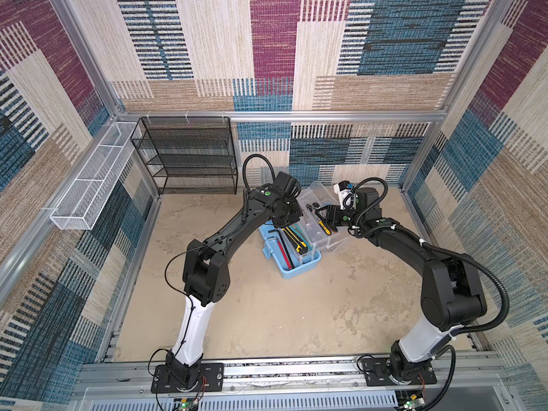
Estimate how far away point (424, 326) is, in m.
0.558
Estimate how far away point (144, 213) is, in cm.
117.6
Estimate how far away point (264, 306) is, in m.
0.879
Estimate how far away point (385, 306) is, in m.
0.884
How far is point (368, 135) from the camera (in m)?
1.070
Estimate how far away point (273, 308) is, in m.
0.881
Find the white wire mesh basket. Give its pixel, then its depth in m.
(115, 148), 0.894 m
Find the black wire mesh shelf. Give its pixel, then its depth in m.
(184, 155), 1.126 m
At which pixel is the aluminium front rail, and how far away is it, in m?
(324, 375), 0.763 m
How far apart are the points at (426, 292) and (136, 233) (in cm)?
105.6
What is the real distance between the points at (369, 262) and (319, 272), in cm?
19.7
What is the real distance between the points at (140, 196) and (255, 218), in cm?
74.9
